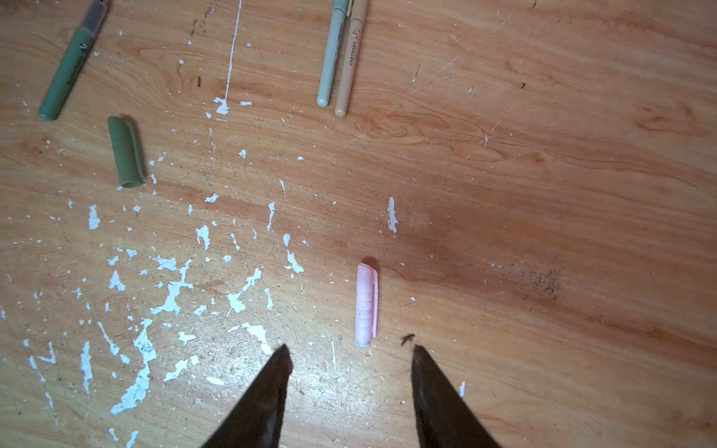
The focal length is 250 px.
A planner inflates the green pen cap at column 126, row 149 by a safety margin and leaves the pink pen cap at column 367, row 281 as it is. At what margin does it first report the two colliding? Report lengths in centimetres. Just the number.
19.5
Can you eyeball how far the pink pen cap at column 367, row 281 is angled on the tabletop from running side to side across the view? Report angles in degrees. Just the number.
88
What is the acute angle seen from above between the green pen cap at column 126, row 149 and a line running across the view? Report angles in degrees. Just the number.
74
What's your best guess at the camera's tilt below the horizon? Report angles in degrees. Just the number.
85
